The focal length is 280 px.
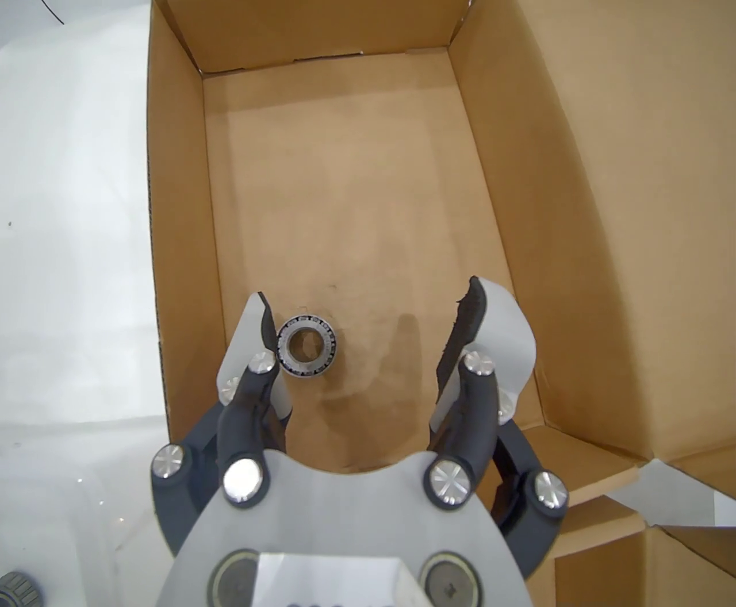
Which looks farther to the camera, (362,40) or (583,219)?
(362,40)

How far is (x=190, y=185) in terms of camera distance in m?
0.163

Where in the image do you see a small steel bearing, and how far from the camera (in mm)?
(308, 344), 174 mm

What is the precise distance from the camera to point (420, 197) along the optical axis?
192 mm

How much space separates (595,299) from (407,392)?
117 mm

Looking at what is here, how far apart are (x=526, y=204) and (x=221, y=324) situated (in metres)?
0.206

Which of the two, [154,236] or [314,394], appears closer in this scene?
[154,236]

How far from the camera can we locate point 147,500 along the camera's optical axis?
16.3cm

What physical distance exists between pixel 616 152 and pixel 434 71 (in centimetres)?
14.6

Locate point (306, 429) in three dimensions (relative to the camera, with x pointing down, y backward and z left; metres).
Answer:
(0.084, -0.170, 0.033)

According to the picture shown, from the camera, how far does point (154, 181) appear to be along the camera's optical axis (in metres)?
0.130

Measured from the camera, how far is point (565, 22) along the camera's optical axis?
13.9 cm

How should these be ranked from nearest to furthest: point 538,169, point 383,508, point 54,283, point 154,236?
point 383,508, point 154,236, point 538,169, point 54,283

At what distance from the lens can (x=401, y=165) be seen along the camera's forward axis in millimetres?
195

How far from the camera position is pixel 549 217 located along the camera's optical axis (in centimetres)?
15.3

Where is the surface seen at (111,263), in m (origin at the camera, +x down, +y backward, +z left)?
(-0.022, -0.184, 0.172)

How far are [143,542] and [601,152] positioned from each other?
1.148 ft

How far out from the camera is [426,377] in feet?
0.578
